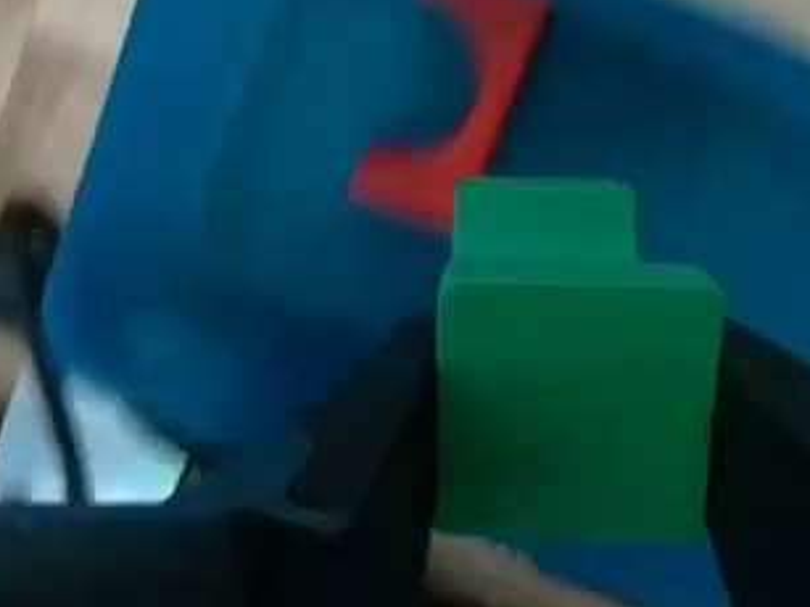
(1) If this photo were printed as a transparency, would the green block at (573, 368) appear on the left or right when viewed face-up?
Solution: Right.
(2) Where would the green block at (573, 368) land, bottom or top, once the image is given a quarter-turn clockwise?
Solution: Bottom.
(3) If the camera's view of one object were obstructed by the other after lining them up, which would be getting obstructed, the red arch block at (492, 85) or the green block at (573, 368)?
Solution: The red arch block.
